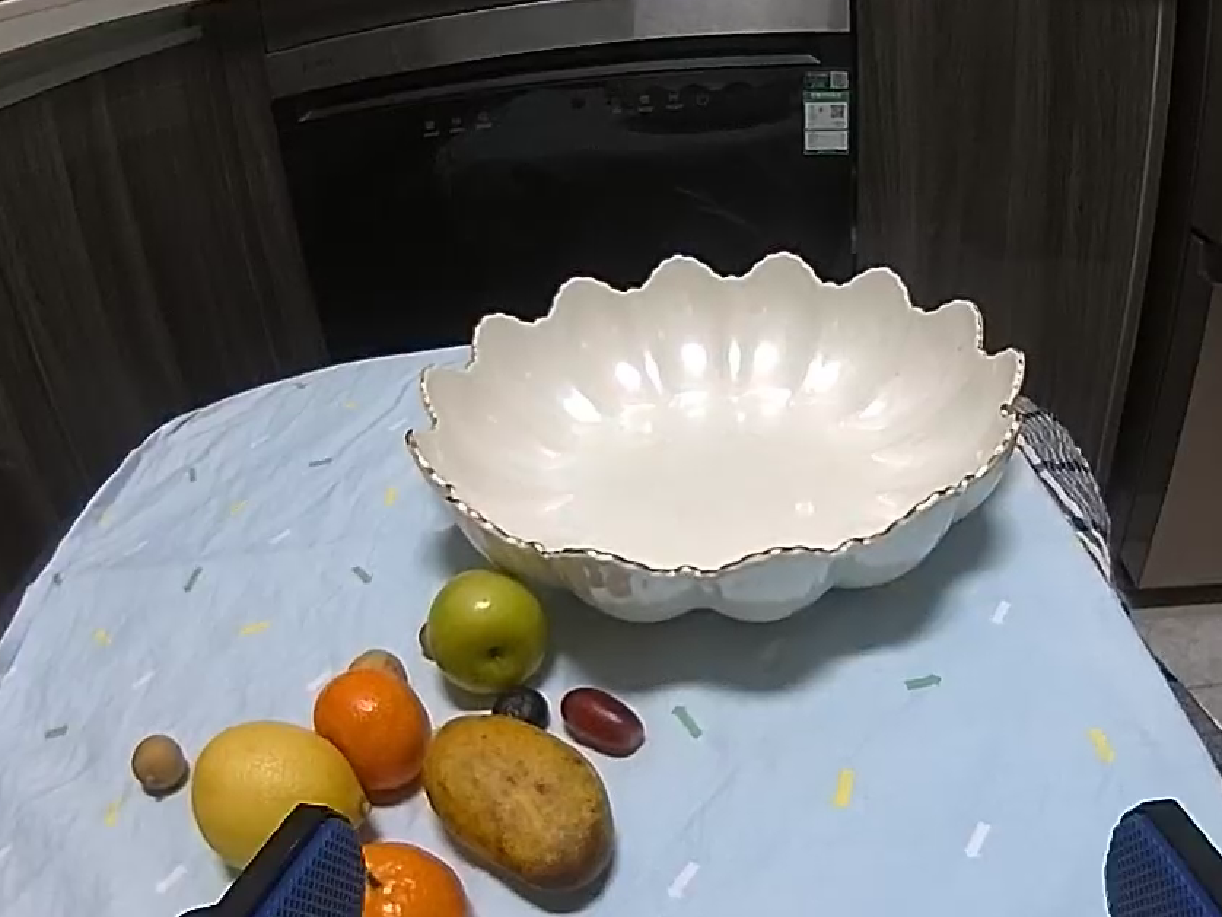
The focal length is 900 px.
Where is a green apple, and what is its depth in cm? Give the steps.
Position in the image: (486, 627)
Edge pixels: (444, 585), (530, 685)
Size in pixels = √((530 − 444)² + (685 − 585)²) = 132 px
Physical size ≈ 5.1 cm
Depth = focal length × physical size / size in pixels = 900 × 5.1 / 132 = 34.8 cm
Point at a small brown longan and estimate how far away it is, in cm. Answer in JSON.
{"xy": [158, 763], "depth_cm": 29.7}
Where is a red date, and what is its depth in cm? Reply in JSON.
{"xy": [602, 722], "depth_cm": 32.0}
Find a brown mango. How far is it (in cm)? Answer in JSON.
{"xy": [519, 802], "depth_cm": 26.9}
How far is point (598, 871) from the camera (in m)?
0.27
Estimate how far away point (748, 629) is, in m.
0.37
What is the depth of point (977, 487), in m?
0.35
